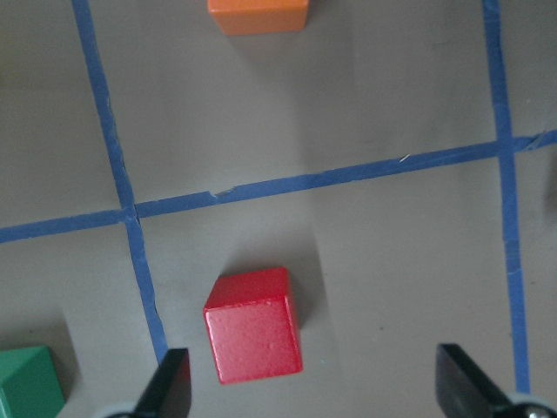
Operator: If the red block at [248, 311] tows the green cube at [30, 387] behind it, which way is the pair heading in the image, left or right? Format: JSON
Robot: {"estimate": "right"}
Operator: Which of the two gets the smaller horizontal pixel coordinate, the green cube at [30, 387] or the red block at [248, 311]? Format: JSON
Robot: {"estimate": "the green cube"}
